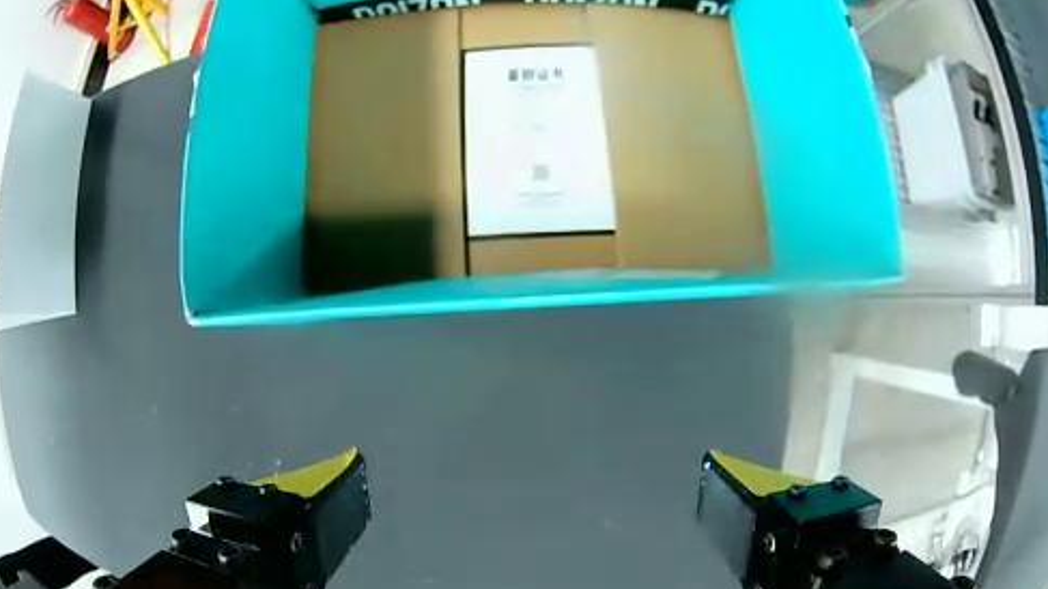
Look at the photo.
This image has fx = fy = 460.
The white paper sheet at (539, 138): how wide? Around 11.4 cm, I'd say.
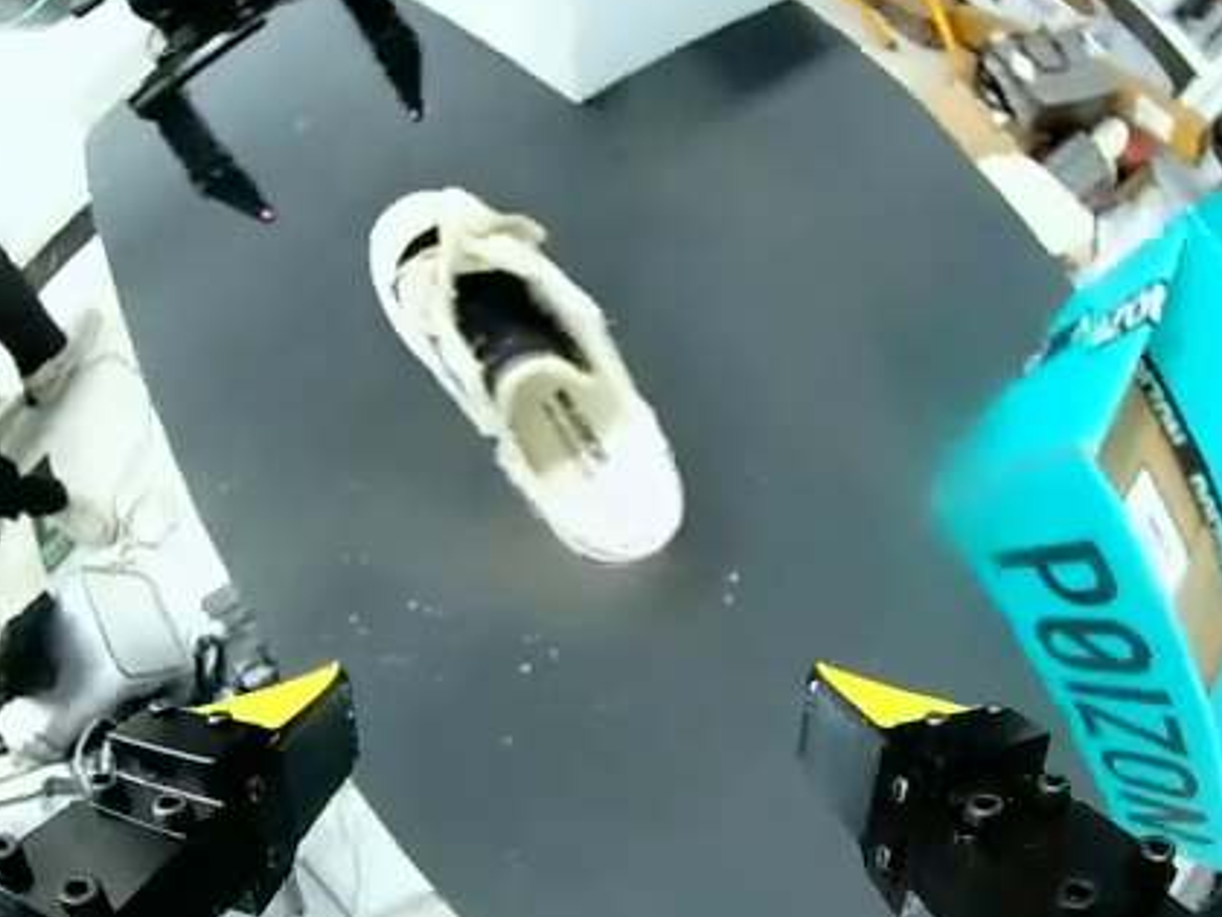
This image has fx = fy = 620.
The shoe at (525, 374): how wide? Around 8.6 cm, I'd say.
